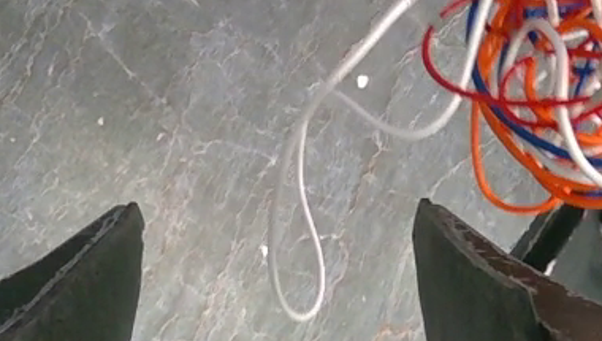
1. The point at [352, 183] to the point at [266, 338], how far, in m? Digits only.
0.086
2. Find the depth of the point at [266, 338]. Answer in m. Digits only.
0.321
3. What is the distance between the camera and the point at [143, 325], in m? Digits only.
0.285
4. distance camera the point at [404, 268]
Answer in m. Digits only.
0.370
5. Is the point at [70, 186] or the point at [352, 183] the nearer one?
point at [70, 186]
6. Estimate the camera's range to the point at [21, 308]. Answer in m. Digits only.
0.090
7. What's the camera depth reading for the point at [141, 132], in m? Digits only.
0.280
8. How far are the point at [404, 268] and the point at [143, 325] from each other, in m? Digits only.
0.148
